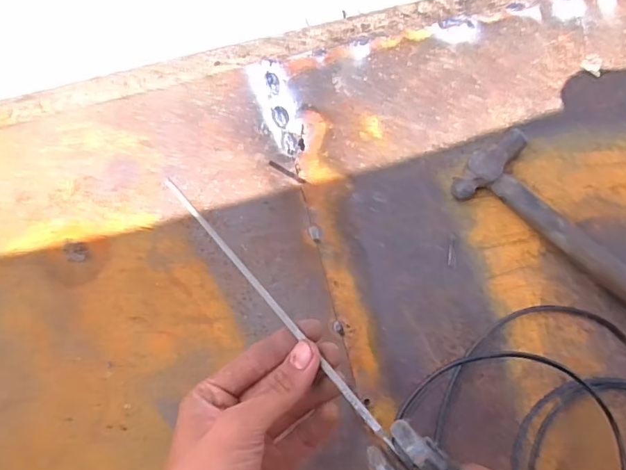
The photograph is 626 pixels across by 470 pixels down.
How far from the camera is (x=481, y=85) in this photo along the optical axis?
20.94 inches

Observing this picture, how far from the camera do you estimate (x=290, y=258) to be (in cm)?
49.3

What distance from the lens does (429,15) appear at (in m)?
0.57

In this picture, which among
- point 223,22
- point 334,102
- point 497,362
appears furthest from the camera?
point 223,22

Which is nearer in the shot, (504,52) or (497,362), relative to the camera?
(497,362)

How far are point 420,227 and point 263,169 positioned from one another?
0.17m

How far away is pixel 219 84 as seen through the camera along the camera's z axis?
521 mm

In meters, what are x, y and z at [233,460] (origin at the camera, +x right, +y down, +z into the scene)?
(-0.040, 0.111, 0.250)

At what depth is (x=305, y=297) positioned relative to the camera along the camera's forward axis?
48.2cm

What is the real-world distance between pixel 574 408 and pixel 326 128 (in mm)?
345

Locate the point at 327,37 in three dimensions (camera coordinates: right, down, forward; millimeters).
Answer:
(16, -223, 554)

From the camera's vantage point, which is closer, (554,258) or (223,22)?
(554,258)

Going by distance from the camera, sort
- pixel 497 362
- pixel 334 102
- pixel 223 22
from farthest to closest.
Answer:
pixel 223 22, pixel 334 102, pixel 497 362

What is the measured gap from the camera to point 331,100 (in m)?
0.52

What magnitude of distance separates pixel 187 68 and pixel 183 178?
0.14 meters

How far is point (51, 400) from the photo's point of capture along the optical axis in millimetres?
454

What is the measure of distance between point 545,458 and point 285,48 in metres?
0.47

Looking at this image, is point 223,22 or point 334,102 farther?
point 223,22

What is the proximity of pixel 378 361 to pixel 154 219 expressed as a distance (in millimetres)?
254

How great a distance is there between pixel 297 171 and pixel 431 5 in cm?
25.8

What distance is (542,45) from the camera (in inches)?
21.16

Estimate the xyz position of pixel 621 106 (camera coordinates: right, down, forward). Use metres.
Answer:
(0.319, -0.133, 0.527)

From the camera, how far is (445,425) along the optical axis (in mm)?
454
